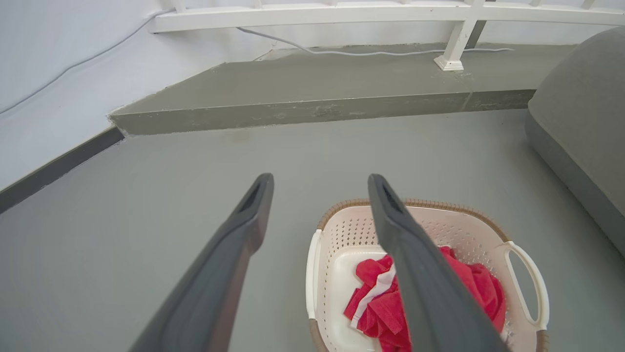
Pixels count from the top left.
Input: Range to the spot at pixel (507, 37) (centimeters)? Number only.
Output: 88.6
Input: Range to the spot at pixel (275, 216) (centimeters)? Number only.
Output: 51.5
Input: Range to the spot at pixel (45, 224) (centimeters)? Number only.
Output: 50.8
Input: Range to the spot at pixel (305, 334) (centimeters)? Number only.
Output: 38.5
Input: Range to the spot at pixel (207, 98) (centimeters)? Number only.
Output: 66.7
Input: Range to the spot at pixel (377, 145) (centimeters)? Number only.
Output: 64.1
